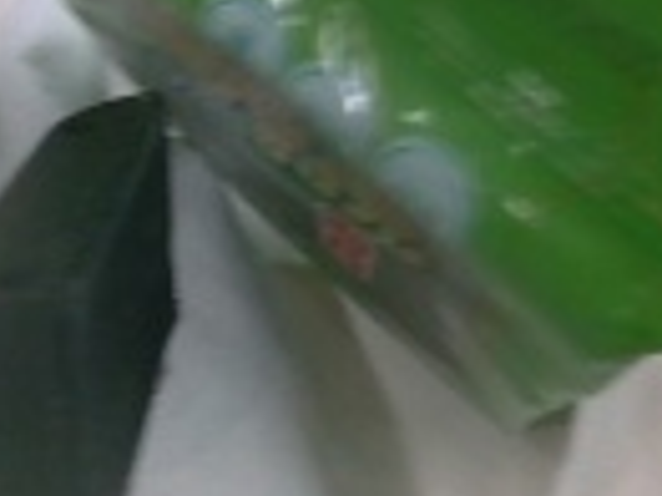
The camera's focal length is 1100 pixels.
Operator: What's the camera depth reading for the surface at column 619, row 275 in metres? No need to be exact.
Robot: 0.07 meters.
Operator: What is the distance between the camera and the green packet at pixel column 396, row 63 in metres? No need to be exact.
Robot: 0.07 meters.
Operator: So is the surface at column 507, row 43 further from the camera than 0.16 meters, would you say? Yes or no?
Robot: No.
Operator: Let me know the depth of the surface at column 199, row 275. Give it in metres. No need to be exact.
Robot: 0.19 meters.
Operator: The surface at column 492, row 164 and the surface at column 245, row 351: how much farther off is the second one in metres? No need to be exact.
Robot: 0.12 meters.
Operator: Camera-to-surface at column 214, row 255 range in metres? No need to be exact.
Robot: 0.19 meters.
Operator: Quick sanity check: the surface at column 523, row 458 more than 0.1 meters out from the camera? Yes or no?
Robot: Yes.
